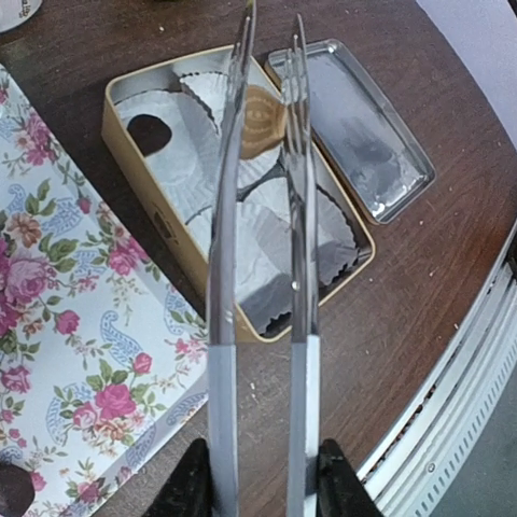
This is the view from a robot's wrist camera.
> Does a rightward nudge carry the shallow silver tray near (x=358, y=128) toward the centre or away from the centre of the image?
away from the centre
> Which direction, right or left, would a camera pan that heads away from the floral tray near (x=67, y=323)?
right
